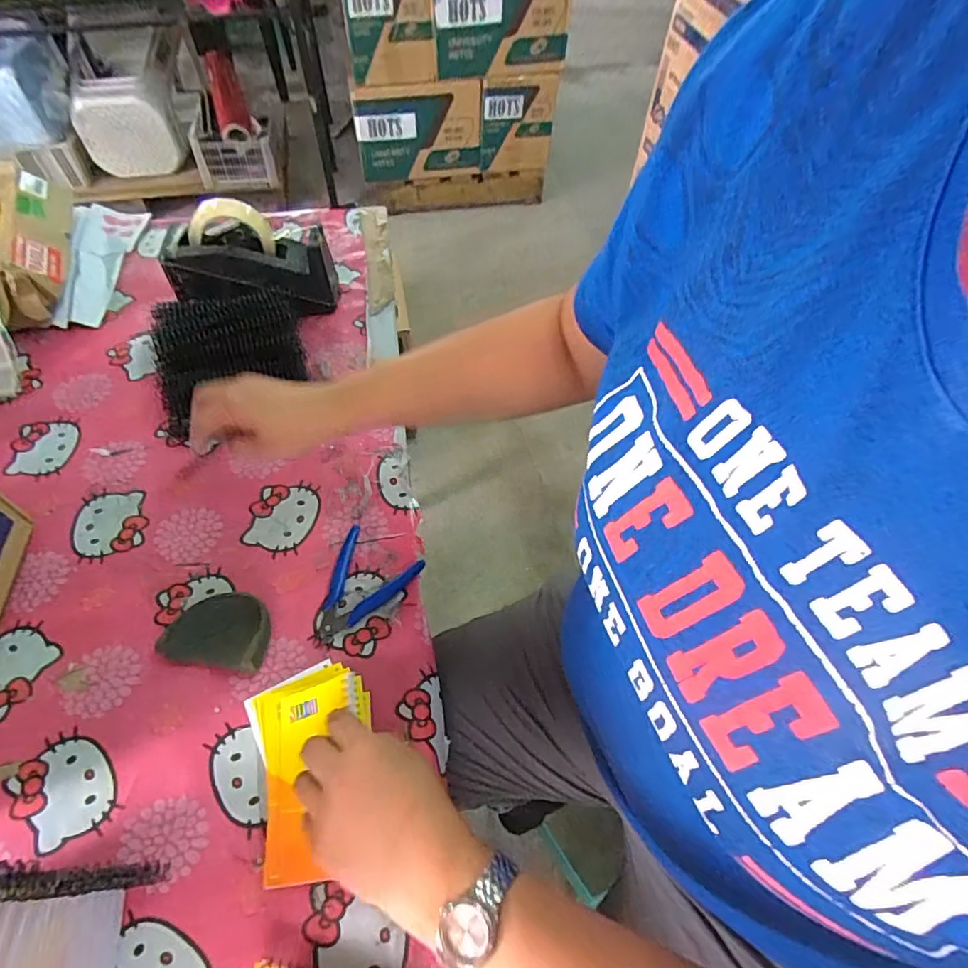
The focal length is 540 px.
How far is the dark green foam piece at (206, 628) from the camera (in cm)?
49.6
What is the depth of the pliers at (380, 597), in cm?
53.0
